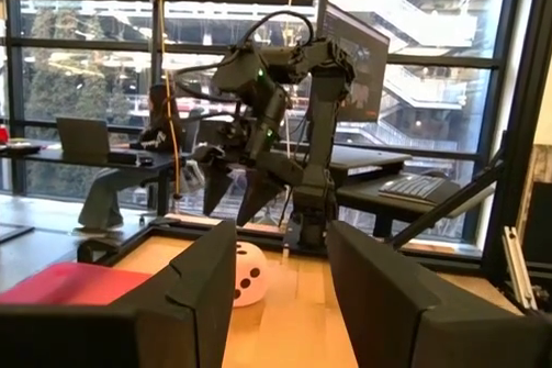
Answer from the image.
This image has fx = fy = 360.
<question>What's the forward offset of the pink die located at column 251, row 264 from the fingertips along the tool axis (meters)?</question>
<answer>0.355</answer>
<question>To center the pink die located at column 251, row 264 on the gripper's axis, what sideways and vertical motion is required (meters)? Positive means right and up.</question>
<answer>[-0.004, -0.253]</answer>
